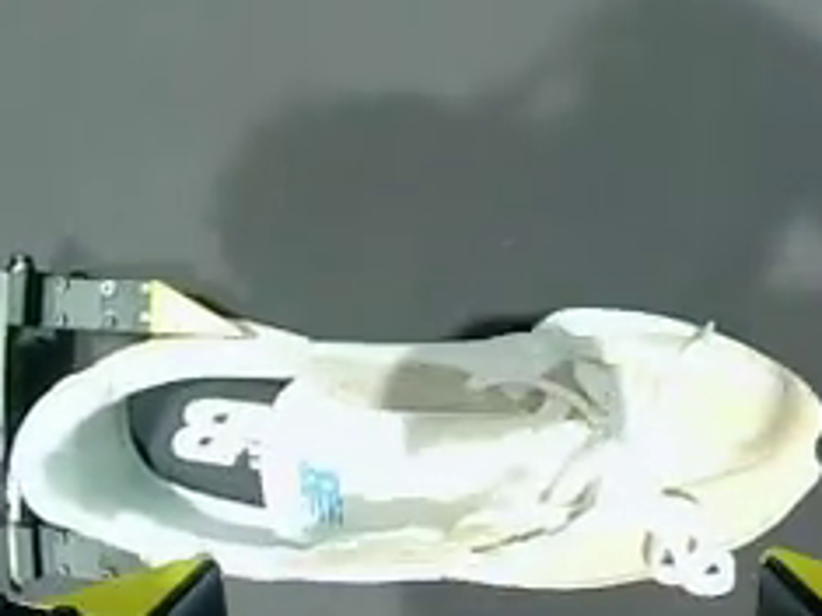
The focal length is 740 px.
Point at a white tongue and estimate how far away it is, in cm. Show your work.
Location: (348, 467)
Opposite edges: (260, 454), (545, 480)
Span in the image = √((545 - 260)² + (480 - 454)²) = 286 px
Actual span ≈ 8.9 cm
Depth = focal length · actual span / span in the image = 740 · 8.9 / 286 = 23.0 cm
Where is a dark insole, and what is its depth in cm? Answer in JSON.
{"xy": [190, 425], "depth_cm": 26.3}
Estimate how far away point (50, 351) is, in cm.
28.3
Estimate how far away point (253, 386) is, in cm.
27.9
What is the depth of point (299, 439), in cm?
21.8
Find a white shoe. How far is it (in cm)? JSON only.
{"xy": [596, 449], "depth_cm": 22.5}
